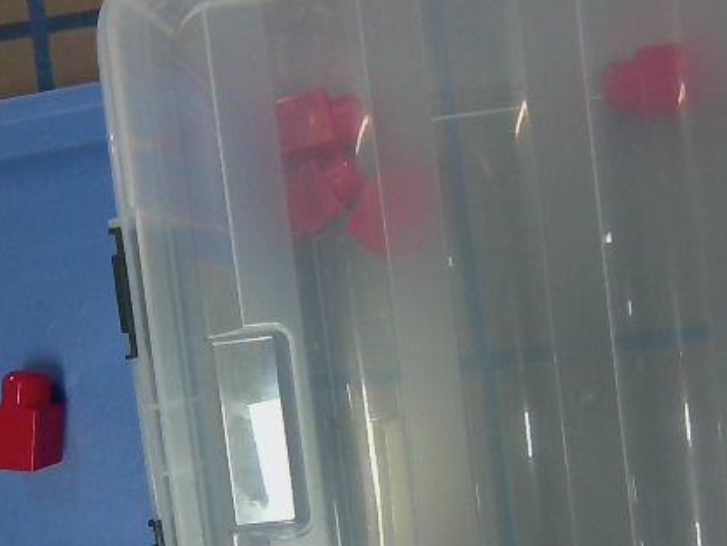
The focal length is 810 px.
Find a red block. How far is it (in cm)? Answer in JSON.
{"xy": [21, 424], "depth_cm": 47.4}
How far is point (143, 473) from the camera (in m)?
0.50
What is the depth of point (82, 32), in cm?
48.3
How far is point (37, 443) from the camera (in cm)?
47.7
